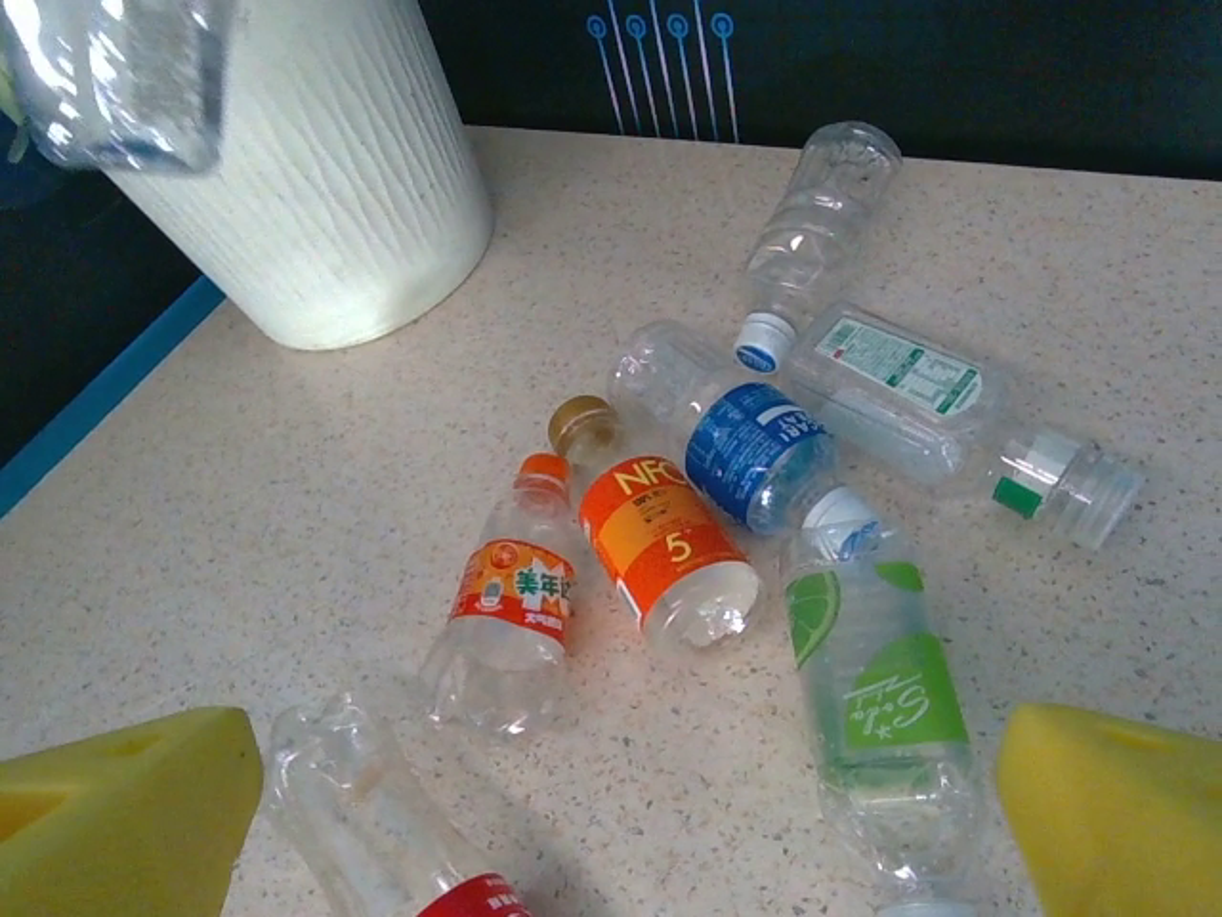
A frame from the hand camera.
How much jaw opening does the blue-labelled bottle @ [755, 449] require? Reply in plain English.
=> Just about 59 mm.
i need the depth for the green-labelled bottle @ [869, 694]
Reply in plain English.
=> Looks like 271 mm.
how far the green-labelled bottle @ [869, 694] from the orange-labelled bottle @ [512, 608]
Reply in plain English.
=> 155 mm or so.
